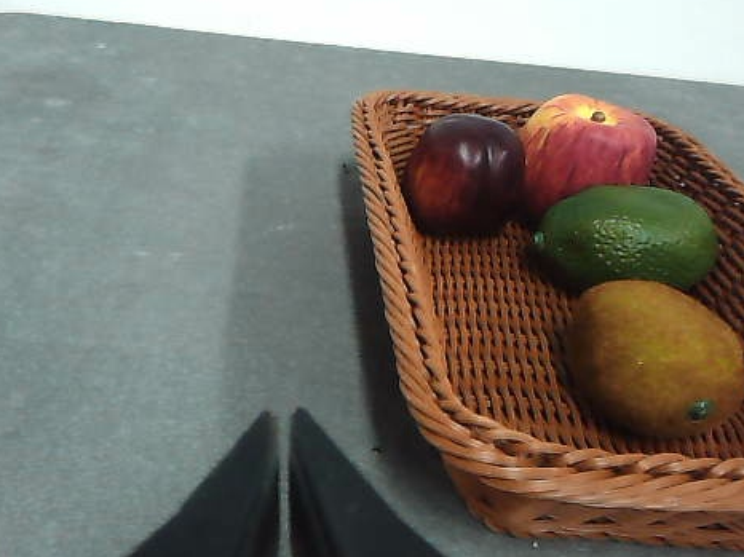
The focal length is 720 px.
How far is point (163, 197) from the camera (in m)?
0.42
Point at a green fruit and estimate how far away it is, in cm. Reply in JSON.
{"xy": [625, 235], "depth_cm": 32.7}
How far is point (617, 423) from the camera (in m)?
0.28
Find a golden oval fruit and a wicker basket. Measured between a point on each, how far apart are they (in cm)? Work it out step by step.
Golden oval fruit: at (655, 358), depth ≈ 25.5 cm
Wicker basket: at (465, 355), depth ≈ 31.1 cm
Gap across the image ≈ 5.3 cm
Depth gap = 31.1 - 25.5 = 5.6 cm
Straight-line distance = √(gap across the image² + depth gap²) = √(5.3² + 5.6²) = 7.7 cm
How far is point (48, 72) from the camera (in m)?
0.57
